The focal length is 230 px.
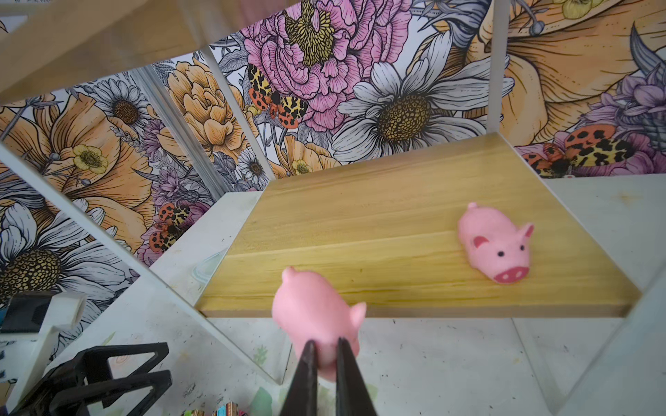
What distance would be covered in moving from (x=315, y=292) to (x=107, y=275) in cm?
72.3

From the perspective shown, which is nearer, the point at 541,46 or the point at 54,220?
the point at 541,46

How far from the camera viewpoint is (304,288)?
10.1 cm

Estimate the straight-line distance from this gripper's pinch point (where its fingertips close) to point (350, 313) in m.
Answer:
0.018

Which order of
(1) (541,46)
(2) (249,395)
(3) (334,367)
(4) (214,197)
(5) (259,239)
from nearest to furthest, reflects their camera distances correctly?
(3) (334,367), (5) (259,239), (2) (249,395), (1) (541,46), (4) (214,197)

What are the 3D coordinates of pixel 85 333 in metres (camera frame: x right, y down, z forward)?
(-0.508, 0.223, 0.489)

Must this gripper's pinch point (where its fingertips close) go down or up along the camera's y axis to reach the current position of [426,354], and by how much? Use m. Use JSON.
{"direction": "down", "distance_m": 0.096}

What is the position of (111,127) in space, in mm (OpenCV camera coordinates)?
(-529, -214, 574)

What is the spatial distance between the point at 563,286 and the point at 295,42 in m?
0.516

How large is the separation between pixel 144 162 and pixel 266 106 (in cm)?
37.6

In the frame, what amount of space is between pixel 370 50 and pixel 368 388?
1.578ft

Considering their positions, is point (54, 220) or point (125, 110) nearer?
point (54, 220)

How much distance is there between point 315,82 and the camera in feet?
1.580

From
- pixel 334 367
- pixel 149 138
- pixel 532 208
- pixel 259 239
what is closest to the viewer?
pixel 334 367

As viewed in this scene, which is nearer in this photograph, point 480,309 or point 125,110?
point 480,309

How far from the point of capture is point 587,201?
0.347 m

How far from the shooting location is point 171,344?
397 mm

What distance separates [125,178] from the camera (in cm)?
60.1

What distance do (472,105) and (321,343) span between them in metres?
0.462

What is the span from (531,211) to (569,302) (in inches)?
2.71

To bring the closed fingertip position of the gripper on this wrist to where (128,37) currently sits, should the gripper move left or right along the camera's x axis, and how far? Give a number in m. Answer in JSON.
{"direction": "left", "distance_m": 0.085}

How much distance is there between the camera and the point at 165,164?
68.6cm

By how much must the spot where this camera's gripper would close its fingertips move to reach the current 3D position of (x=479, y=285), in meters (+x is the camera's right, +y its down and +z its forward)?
(0.094, -0.013, 0.048)

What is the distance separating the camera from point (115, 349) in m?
0.284

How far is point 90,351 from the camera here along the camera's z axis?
27.5cm

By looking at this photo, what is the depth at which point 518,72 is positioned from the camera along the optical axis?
353 mm

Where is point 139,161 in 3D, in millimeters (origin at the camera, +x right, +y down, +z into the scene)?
(-504, -147, 627)
